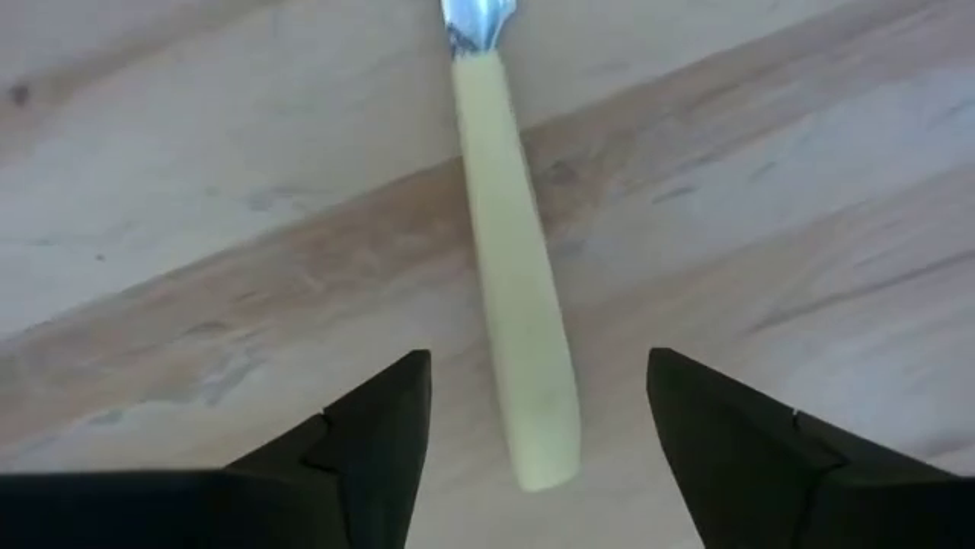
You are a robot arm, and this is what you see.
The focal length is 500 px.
To bring the fingertips to the cream-handled knife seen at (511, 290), the gripper must move 0.6 centimetres left, 1.5 centimetres up and 0.8 centimetres forward.
